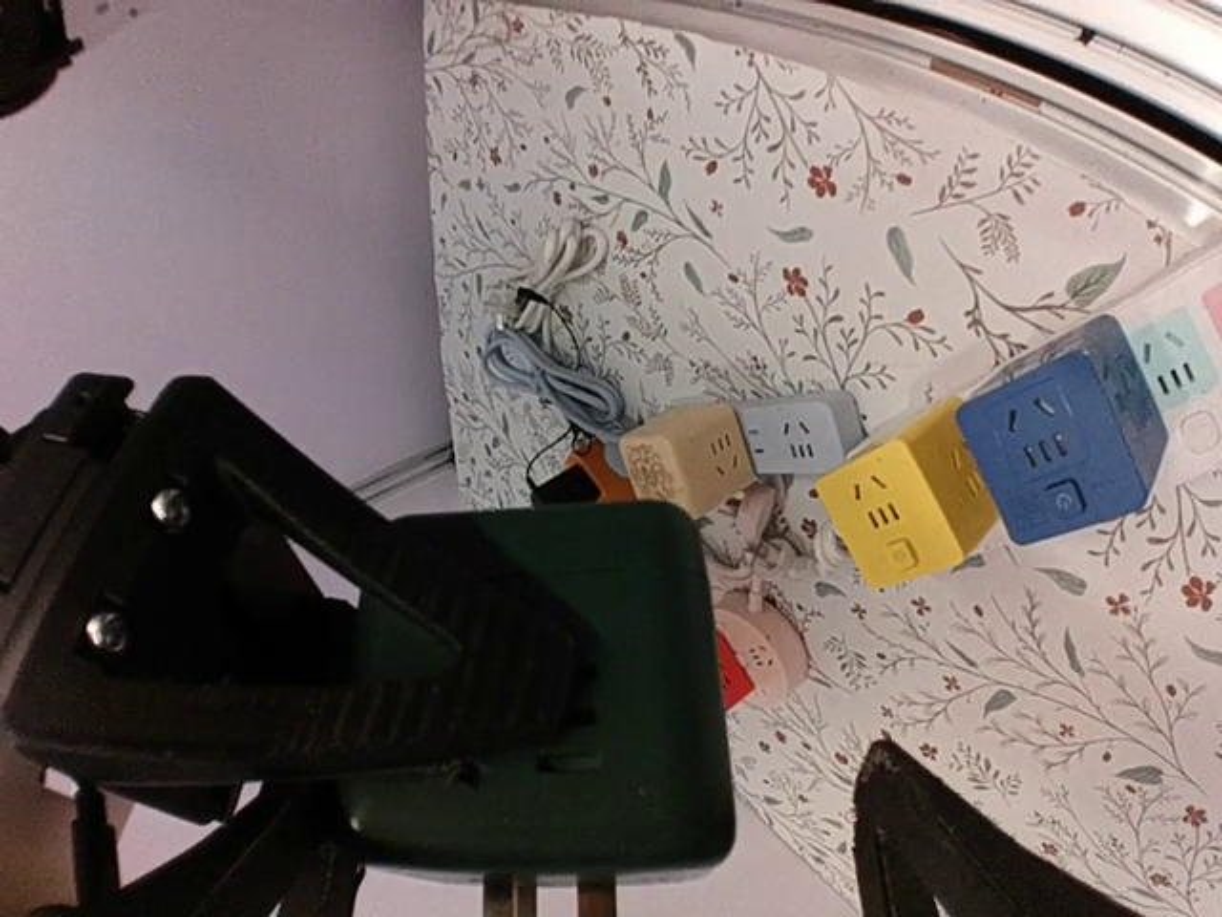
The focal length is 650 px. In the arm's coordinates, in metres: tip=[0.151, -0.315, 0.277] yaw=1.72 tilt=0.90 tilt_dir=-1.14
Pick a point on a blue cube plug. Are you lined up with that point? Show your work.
Blue cube plug: pixel (1066, 438)
Going straight down, the gripper lands at: (607, 786)
Offset right in the image ≈ 0.017 m
Offset up in the image ≈ -0.009 m (measured in the arm's xy plane; from this camera angle, the point appears above the landing spot)
Image right, in the arm's axes = (cos(yaw), sin(yaw)) = (cos(1.72), sin(1.72)) = (-0.149, 0.989)
Image up, in the arm's axes = (-sin(yaw), cos(yaw)) = (-0.989, -0.149)
Move = offset right × image right + offset up × image up = 0.017 × (-0.149, 0.989) + (-0.009) × (-0.989, -0.149) = (0.006, 0.018) m
Goal = tip + move = (0.151, -0.315) + (0.006, 0.018) = (0.157, -0.297) m
Distance to move = √(0.006² + 0.018²) = 0.019 m
Lined up (within 0.02 m)? 0.019 < 0.02, so yes
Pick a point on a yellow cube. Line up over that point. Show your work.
Yellow cube: pixel (909, 505)
Going straight down, the gripper lands at: (607, 786)
Offset right in the image ≈ -0.030 m (measured in the arm's xy plane; from this camera angle, the point appears right of the landing spot)
Offset up in the image ≈ -0.071 m (measured in the arm's xy plane; from this camera angle, the point appears above the landing spot)
Image right, in the arm's axes = (cos(yaw), sin(yaw)) = (cos(1.72), sin(1.72)) = (-0.149, 0.989)
Image up, in the arm's axes = (-sin(yaw), cos(yaw)) = (-0.989, -0.149)
Move = offset right × image right + offset up × image up = -0.030 × (-0.149, 0.989) + (-0.071) × (-0.989, -0.149) = (0.075, -0.019) m
Goal = tip + move = (0.151, -0.315) + (0.075, -0.019) = (0.226, -0.334) m
Distance to move = √(0.075² + (-0.019)²) = 0.077 m
Lined up before the move (within 0.02 m)? 0.077 ≥ 0.02, so no
